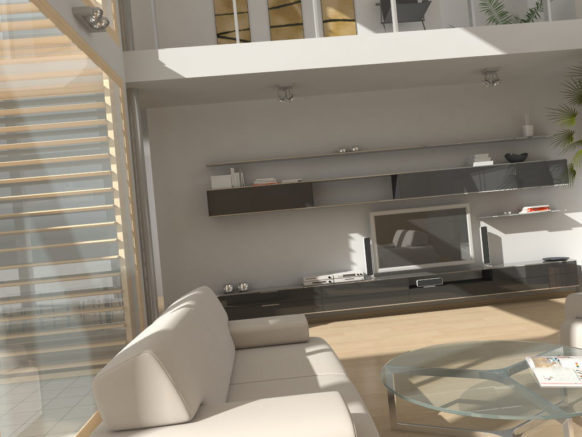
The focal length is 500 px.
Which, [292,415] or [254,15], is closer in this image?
[292,415]

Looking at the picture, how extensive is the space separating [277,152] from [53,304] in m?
3.69

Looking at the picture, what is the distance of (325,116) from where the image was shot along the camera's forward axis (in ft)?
20.0

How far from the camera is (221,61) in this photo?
4917 mm

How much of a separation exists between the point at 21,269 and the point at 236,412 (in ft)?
4.53

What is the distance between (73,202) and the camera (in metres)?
3.23

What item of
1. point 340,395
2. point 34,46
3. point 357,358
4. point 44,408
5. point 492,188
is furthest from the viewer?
point 492,188

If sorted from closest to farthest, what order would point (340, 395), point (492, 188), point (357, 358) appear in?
1. point (340, 395)
2. point (357, 358)
3. point (492, 188)

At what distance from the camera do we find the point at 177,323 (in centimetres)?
216

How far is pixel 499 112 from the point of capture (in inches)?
244

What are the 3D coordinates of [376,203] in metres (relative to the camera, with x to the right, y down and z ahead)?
(1.04, -0.18, 6.11)

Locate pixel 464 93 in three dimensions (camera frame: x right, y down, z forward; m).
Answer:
(2.13, -1.54, 6.19)

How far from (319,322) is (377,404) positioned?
8.80 ft

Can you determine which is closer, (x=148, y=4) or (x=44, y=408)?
(x=44, y=408)

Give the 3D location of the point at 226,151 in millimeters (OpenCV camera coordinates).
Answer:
(-769, -796, 6008)

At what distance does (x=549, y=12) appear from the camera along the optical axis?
517cm

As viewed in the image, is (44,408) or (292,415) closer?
(292,415)

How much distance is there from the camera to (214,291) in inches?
236

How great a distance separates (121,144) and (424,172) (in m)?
3.34

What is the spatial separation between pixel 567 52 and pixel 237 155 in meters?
3.72

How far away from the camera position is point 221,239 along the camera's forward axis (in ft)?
19.7

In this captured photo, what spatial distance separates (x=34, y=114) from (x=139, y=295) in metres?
2.28

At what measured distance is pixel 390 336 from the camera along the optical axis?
5.00 metres
